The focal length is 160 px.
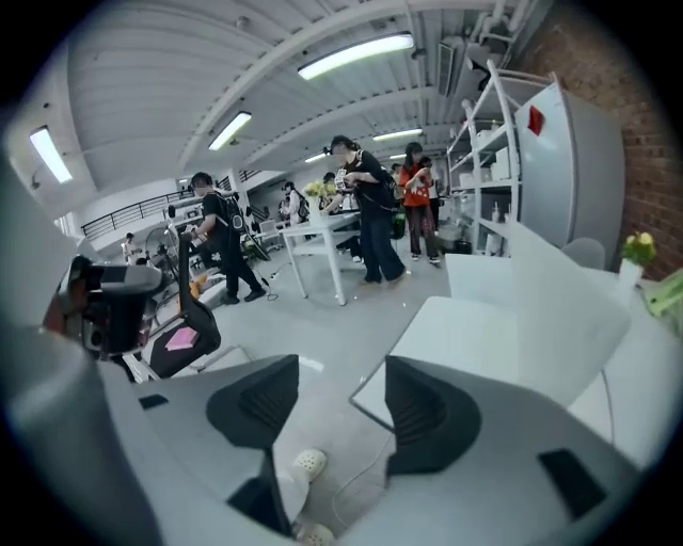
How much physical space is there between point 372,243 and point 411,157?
48.40 inches

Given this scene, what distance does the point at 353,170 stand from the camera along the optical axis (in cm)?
128.4

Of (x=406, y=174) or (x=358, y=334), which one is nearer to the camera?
(x=358, y=334)

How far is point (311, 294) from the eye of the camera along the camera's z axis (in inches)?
73.83

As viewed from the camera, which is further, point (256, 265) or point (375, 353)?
point (256, 265)

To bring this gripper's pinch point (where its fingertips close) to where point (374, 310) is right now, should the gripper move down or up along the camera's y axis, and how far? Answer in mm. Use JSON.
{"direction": "down", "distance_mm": 274}

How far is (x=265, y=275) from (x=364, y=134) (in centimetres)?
453.0

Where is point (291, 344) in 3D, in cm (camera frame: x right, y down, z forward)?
(-40.5, 56.5, 120.5)

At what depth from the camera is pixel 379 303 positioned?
1.500 metres

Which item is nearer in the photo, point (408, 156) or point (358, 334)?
point (358, 334)

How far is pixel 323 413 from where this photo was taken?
27.61 inches

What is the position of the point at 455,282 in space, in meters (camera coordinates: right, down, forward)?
(0.236, 0.016, 0.300)

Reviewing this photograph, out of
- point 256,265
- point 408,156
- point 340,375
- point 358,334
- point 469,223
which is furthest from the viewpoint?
point 256,265

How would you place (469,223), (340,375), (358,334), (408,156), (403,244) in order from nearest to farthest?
1. (340,375)
2. (358,334)
3. (408,156)
4. (469,223)
5. (403,244)

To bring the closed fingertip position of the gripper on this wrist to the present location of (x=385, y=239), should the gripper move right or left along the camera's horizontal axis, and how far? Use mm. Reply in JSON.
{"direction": "right", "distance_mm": 416}

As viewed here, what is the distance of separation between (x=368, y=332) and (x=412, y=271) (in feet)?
3.707

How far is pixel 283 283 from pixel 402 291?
1669 millimetres

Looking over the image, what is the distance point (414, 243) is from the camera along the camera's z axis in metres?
2.189

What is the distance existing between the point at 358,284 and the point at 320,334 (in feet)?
2.707

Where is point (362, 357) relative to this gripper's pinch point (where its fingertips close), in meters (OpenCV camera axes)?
(0.138, 0.501, 0.894)

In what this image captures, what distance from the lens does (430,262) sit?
2066 mm

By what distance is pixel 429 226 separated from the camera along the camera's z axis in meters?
1.931

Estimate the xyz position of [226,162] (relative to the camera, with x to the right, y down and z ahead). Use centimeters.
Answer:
(-312.6, -302.6, 330.1)

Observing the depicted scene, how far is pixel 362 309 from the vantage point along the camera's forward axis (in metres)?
1.463

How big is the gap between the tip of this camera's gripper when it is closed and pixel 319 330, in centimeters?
129.5

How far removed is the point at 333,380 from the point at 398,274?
1.224 meters

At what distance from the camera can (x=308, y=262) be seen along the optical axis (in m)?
2.978
